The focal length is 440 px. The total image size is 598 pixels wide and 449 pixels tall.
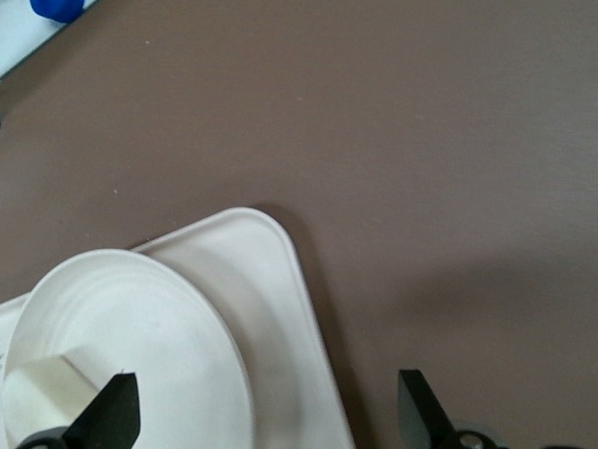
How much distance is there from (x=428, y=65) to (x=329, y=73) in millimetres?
56

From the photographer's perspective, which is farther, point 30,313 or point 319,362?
point 30,313

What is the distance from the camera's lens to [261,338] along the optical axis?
260mm

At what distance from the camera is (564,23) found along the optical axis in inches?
8.28

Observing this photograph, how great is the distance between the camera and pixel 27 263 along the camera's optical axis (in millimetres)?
340

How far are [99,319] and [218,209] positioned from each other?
0.12 metres

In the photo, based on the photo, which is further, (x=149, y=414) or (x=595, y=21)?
(x=149, y=414)

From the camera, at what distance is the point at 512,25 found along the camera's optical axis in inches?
8.62

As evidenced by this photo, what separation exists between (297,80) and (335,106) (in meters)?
0.03

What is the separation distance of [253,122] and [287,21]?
6.4cm

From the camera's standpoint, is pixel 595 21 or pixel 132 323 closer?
pixel 595 21

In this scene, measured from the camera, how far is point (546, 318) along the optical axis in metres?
0.21

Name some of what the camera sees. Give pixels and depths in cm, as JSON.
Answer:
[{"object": "tray", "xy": [283, 275], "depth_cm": 25.6}, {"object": "plate", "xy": [148, 318], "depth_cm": 29.0}, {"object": "bun", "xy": [44, 385], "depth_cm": 29.0}]

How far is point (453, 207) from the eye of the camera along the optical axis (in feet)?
0.75

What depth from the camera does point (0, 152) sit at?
35.5cm

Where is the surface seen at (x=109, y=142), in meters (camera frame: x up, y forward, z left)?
(0.059, 0.314, 0.137)

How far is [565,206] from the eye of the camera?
20.9cm

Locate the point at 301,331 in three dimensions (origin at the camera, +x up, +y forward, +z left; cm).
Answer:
(-6.1, 25.1, -0.1)
